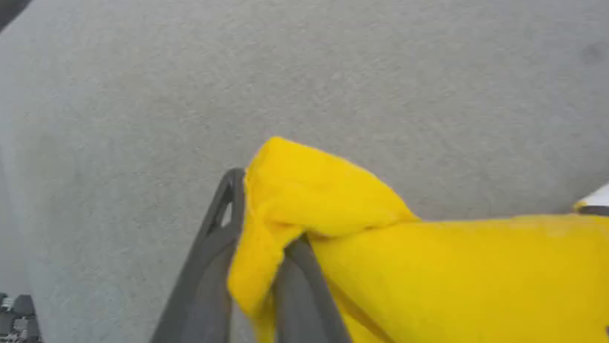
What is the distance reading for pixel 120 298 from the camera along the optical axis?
0.601ft

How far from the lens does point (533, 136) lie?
213 mm

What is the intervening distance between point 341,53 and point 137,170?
0.497 feet

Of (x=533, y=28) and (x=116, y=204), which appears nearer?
(x=116, y=204)

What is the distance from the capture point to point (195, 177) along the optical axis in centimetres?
20.9

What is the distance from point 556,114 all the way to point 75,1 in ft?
1.19

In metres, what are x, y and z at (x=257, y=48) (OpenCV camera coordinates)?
(-0.032, -0.085, 0.249)

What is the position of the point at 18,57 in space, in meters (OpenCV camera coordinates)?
(-0.237, -0.095, 0.263)

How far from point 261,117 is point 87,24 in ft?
0.60

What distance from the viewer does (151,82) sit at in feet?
0.79

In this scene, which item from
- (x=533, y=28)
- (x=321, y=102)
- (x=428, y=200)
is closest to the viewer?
(x=428, y=200)

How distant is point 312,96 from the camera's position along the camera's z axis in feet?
0.75

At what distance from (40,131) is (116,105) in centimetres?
6.1

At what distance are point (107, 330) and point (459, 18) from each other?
28.3 centimetres

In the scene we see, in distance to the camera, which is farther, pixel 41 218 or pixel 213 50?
pixel 213 50

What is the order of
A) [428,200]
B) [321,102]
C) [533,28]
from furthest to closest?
[533,28], [321,102], [428,200]

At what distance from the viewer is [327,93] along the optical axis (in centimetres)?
22.9

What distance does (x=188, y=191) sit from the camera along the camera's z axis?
8.08 inches

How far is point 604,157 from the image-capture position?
209mm

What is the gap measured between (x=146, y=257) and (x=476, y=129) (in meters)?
0.19

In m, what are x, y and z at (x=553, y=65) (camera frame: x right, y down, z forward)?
(0.146, -0.063, 0.237)

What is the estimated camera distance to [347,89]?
23.0 cm
